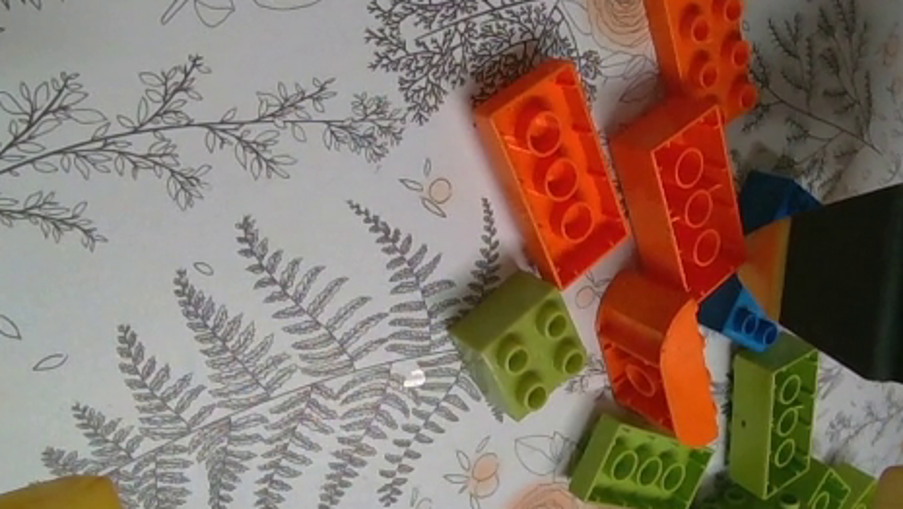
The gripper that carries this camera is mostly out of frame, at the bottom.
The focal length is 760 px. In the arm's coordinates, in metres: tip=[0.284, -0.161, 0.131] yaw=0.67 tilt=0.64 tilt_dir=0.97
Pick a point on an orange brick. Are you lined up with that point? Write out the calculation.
Orange brick: at (535, 125)
Going straight down, the gripper lands at: (219, 266)
Gap right in the image ≈ 0.092 m
Gap up in the image ≈ 0.026 m
Image right, in the arm's axes = (cos(yaw), sin(yaw)) = (cos(0.67), sin(0.67)) = (0.784, 0.621)
Image up, in the arm's axes = (-sin(yaw), cos(yaw)) = (-0.621, 0.784)
Move = gap right × image right + gap up × image up = 0.092 × (0.784, 0.621) + 0.026 × (-0.621, 0.784) = (0.056, 0.078) m
Goal = tip + move = (0.284, -0.161) + (0.056, 0.078) = (0.340, -0.083) m
Distance to move = √(0.056² + 0.078²) = 0.096 m
Lined up (within 0.02 m)? 0.096 ≥ 0.02, so no
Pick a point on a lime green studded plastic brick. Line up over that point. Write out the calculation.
Lime green studded plastic brick: at (521, 348)
Going straight down, the gripper lands at: (219, 266)
Gap right in the image ≈ 0.076 m
Gap up in the image ≈ -0.035 m
Image right, in the arm's axes = (cos(yaw), sin(yaw)) = (cos(0.67), sin(0.67)) = (0.784, 0.621)
Image up, in the arm's axes = (-sin(yaw), cos(yaw)) = (-0.621, 0.784)
Move = gap right × image right + gap up × image up = 0.076 × (0.784, 0.621) + (-0.035) × (-0.621, 0.784) = (0.081, 0.020) m
Goal = tip + move = (0.284, -0.161) + (0.081, 0.020) = (0.365, -0.141) m
Distance to move = √(0.081² + 0.020²) = 0.083 m
Lined up before moving (within 0.02 m)? 0.083 ≥ 0.02, so no
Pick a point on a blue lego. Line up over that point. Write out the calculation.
Blue lego: at (771, 197)
Going straight down, the gripper lands at: (219, 266)
Gap right in the image ≈ 0.202 m
Gap up in the image ≈ -0.011 m, after correcting for the viewing angle (in raw pixels, the point is above the landing spot)
Image right, in the arm's axes = (cos(yaw), sin(yaw)) = (cos(0.67), sin(0.67)) = (0.784, 0.621)
Image up, in the arm's axes = (-sin(yaw), cos(yaw)) = (-0.621, 0.784)
Move = gap right × image right + gap up × image up = 0.202 × (0.784, 0.621) + (-0.011) × (-0.621, 0.784) = (0.165, 0.117) m
Goal = tip + move = (0.284, -0.161) + (0.165, 0.117) = (0.449, -0.044) m
Distance to move = √(0.165² + 0.117²) = 0.202 m
Lined up before moving (within 0.02 m)? 0.202 ≥ 0.02, so no
